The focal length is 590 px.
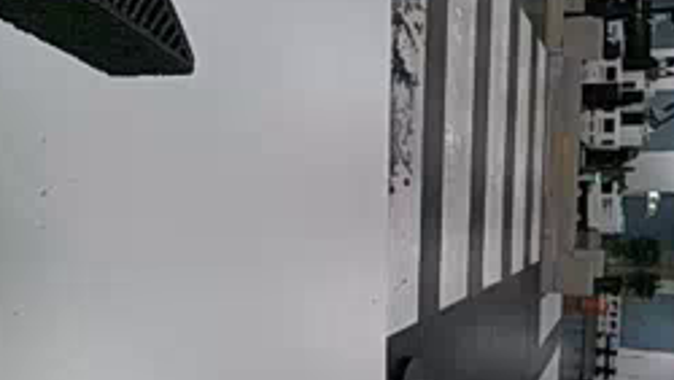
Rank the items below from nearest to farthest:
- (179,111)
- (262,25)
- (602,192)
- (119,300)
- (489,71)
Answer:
(119,300) → (179,111) → (262,25) → (489,71) → (602,192)

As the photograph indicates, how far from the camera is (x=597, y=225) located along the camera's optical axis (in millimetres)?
8569

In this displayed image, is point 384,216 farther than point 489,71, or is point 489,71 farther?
point 489,71

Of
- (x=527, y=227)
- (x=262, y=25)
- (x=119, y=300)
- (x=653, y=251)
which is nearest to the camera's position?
(x=119, y=300)

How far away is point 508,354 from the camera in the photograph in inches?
188.33

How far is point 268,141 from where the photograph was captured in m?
0.433

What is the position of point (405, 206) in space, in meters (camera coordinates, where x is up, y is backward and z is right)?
(-0.076, -2.667, 0.319)

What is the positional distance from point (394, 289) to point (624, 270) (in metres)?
12.256

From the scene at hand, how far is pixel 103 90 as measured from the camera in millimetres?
311

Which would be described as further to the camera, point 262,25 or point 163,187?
point 262,25

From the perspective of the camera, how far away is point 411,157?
107.30 inches

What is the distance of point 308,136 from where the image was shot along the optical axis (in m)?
0.479

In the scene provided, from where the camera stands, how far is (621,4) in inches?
304.33

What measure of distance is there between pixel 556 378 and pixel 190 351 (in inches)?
336.25

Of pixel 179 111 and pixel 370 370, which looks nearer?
pixel 179 111

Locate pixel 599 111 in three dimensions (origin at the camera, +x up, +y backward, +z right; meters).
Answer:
(1.168, -8.365, 3.892)

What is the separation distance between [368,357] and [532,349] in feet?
19.346

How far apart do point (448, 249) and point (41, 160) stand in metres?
3.097

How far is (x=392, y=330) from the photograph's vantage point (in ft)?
8.405

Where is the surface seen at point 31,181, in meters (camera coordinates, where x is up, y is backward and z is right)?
(0.003, -0.277, -0.133)

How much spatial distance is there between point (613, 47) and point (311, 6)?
8.953 m

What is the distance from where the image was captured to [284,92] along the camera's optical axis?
451 millimetres

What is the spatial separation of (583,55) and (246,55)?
6.640 metres
